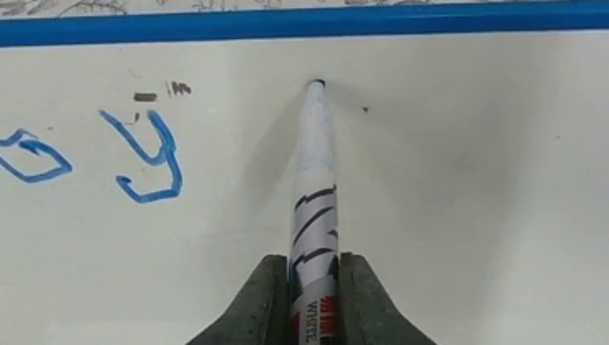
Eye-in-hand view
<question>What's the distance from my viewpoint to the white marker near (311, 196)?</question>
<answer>148 millimetres.</answer>
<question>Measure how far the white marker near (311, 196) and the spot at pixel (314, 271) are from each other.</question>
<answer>22 millimetres.</answer>
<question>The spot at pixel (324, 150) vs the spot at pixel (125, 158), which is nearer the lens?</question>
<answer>The spot at pixel (324, 150).</answer>
